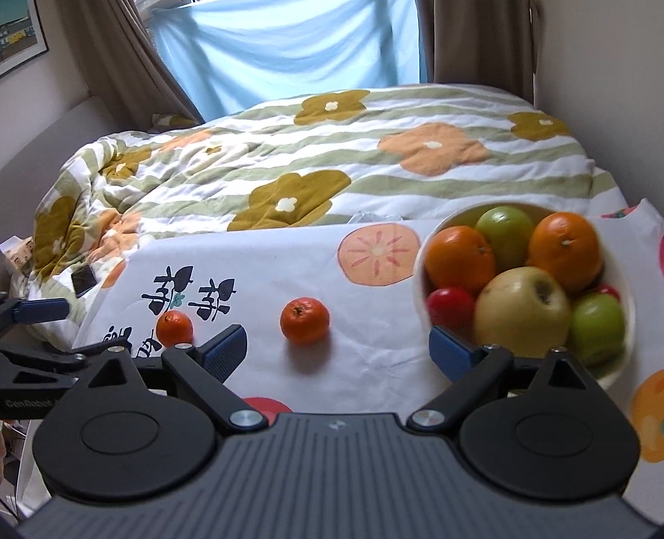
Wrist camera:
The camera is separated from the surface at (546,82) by 884 mm.
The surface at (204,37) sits 1129 mm from the camera.
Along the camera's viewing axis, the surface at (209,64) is 1244 mm out.
